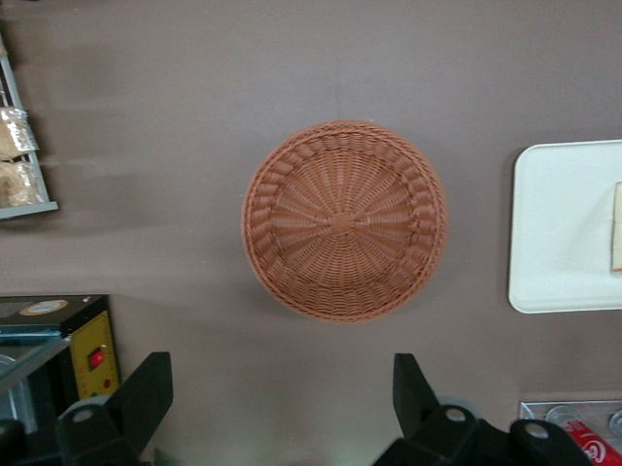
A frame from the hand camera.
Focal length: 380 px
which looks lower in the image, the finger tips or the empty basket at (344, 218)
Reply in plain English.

In the image, the finger tips appear lower than the empty basket at (344, 218).

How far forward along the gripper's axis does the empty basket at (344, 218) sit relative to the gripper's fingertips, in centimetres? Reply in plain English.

The forward offset of the empty basket at (344, 218) from the gripper's fingertips along the approach axis is 42.1 centimetres.

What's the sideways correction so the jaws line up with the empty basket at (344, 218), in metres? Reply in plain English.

The lateral shift required before the jaws line up with the empty basket at (344, 218) is 0.062 metres to the right.

